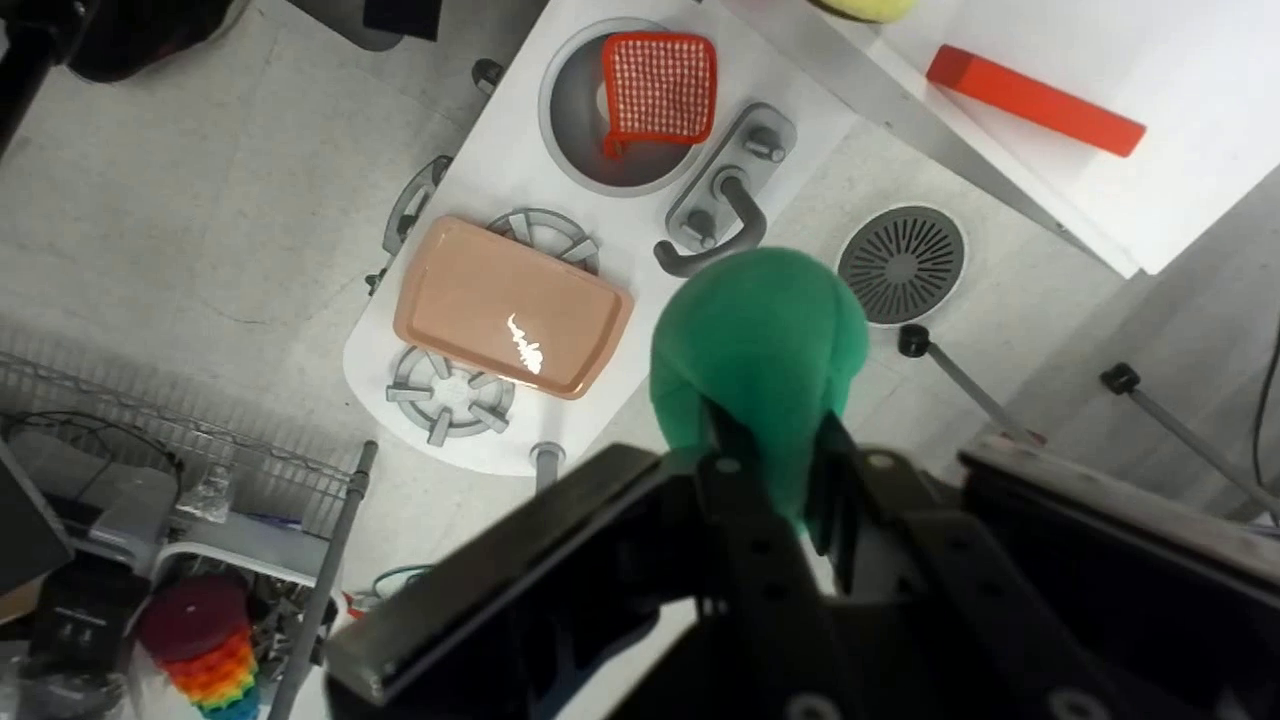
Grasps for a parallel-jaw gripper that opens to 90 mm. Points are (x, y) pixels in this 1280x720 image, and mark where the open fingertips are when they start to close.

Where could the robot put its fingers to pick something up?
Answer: [[1003, 139], [1052, 55]]

